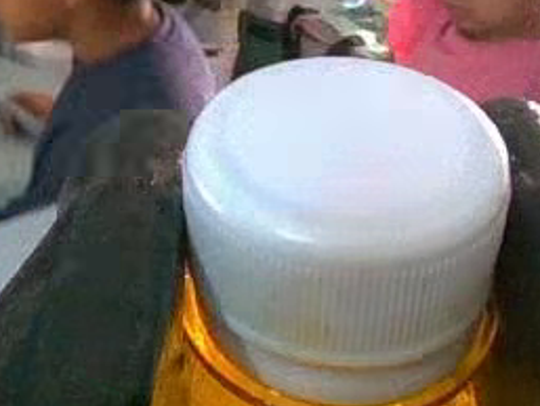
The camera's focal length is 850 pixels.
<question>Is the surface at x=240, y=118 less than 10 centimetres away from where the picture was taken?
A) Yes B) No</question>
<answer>A</answer>
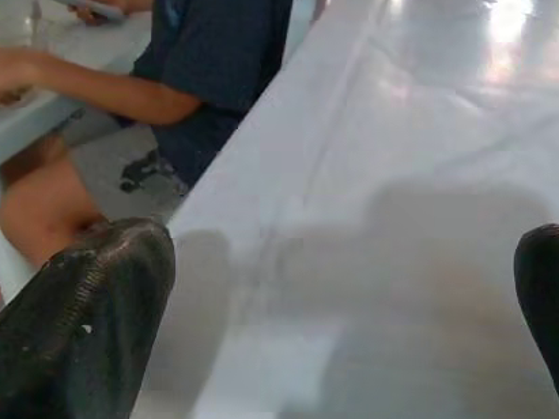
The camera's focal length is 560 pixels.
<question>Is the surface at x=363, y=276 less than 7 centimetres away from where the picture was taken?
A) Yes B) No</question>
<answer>B</answer>
